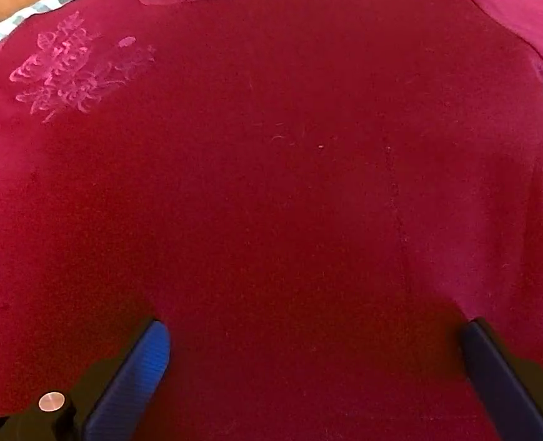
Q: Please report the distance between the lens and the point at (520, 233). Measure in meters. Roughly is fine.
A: Approximately 0.11 meters.
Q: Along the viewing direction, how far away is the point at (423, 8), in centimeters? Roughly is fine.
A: Approximately 18 centimeters.
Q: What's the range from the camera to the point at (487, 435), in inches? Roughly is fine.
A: Approximately 3 inches.
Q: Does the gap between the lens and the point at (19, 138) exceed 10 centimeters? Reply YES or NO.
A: YES.
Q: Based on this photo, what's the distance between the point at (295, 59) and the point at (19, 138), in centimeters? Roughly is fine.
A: Approximately 16 centimeters.
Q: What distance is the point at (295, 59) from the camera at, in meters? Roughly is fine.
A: Approximately 0.17 meters.
